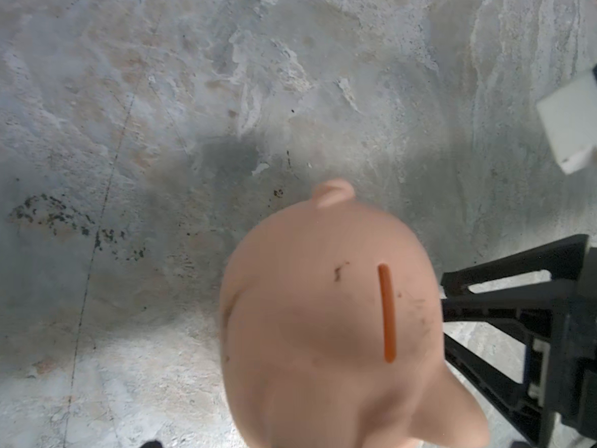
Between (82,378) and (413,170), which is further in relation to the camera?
(413,170)

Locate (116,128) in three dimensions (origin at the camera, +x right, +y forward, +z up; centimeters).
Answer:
(-9.3, 19.5, 4.5)

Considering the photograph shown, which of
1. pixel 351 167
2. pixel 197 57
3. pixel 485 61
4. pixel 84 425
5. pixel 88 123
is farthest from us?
pixel 485 61

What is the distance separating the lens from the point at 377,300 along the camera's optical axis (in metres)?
0.112

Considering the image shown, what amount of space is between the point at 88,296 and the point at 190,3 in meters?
0.162

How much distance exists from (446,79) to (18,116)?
0.272 meters

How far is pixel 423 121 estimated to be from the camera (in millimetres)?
259

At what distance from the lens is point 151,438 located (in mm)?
177

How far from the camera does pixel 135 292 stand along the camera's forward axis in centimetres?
18.5

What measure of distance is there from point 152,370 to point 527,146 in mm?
330

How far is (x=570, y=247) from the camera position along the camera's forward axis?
16.8 cm

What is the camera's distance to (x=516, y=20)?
0.306 meters

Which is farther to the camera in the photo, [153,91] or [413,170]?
[413,170]

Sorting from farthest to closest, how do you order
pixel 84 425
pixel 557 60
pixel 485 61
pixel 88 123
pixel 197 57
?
pixel 557 60 → pixel 485 61 → pixel 197 57 → pixel 88 123 → pixel 84 425

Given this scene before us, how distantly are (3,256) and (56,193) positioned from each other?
3.5 cm

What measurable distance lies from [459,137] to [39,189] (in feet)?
0.889

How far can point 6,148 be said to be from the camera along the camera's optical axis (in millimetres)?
180

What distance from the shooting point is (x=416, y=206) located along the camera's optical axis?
247 millimetres

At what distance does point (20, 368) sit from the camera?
0.167 metres

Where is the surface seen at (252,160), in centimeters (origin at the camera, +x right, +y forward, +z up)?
(-2.6, 21.4, 3.4)

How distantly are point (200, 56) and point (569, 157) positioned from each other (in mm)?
194

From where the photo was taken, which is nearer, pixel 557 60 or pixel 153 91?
pixel 153 91

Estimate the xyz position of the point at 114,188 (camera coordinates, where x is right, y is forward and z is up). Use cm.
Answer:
(-9.4, 19.0, 1.6)
